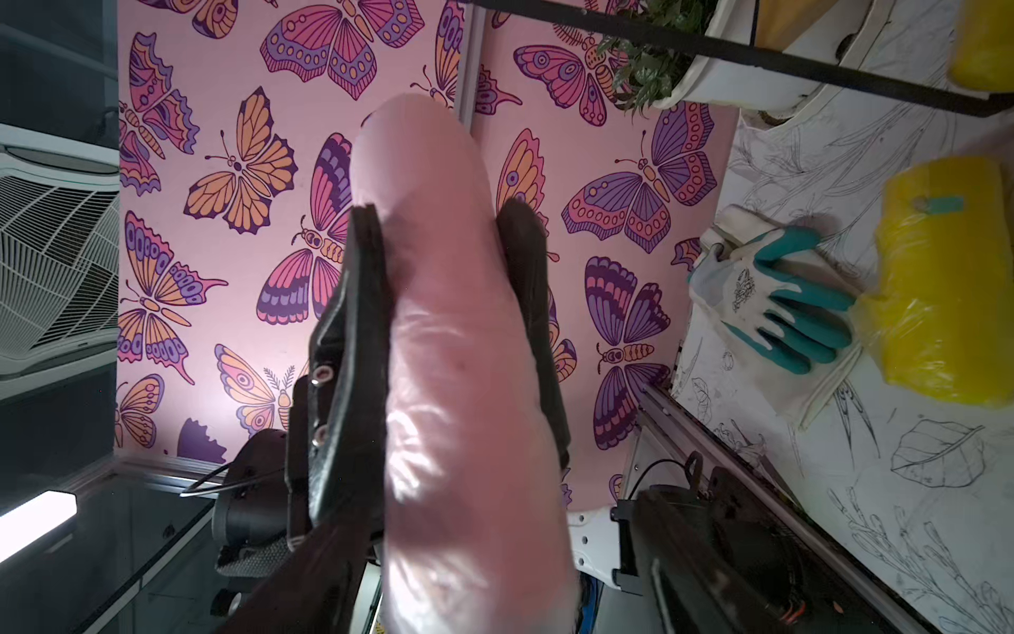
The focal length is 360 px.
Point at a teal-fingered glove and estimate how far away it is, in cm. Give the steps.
Pixel: (762, 300)
Edges: (738, 248), (843, 347)
Apparent size = sqrt((843 - 738)**2 + (347 - 248)**2) = 144 px
Physical size ~ 14.5 cm
Depth = focal length * physical size / apparent size = 360 * 14.5 / 144 = 36.2 cm
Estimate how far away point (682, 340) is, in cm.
56.8
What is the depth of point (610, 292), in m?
0.603
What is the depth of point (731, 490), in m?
0.390
